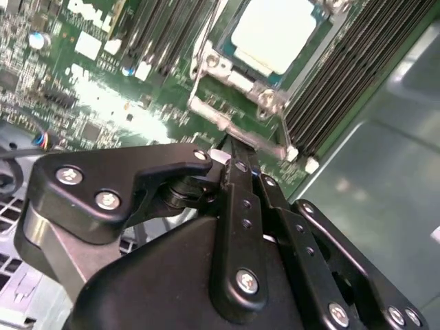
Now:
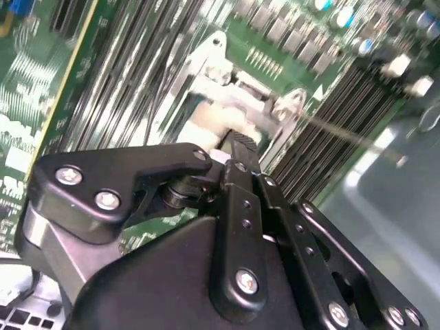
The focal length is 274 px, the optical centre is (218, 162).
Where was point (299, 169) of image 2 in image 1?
[346, 66]
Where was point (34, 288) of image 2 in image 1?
hidden
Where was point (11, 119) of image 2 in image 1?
[85, 0]
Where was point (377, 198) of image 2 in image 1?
[425, 83]
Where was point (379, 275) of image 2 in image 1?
on the gripper
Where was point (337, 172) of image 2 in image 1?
[382, 71]
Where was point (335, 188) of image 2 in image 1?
[376, 92]
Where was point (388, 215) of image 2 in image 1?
[439, 91]
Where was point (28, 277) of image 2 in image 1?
hidden
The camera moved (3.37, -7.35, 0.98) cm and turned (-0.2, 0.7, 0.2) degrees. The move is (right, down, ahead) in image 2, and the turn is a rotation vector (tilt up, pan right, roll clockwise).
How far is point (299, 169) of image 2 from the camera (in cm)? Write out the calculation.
Same point in image 1: (346, 66)
Lens distortion: small
Without the rotation = (346, 66) rotated by (0.2, -0.7, -0.2) degrees = (342, 65)
Disparity in y = 65 - 169 = -104 px
Pixels from centre = 65 - 162 = -97 px
Depth = (focal length * move down - pixels from centre * move ahead) / disparity = (274 * (-7.35) - (-97) * 0.98) / (-104) = (-2013.9 - (-95.06)) / (-104) = -1918.84 / (-104) = 18.5 cm
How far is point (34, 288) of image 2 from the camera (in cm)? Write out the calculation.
Same point in image 1: hidden, so can't triangulate
Estimated depth: about 21.8 cm
